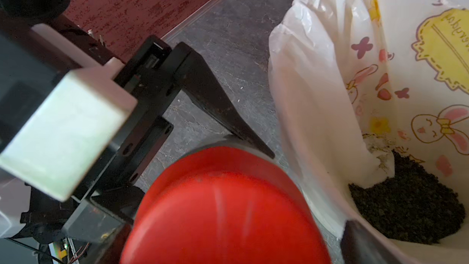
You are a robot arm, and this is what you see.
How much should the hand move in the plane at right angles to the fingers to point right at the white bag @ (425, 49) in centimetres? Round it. Right: 19 cm, up: 1 cm.
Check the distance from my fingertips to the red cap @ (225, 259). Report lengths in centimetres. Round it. 2 cm.
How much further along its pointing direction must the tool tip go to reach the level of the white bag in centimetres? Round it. 19 cm.
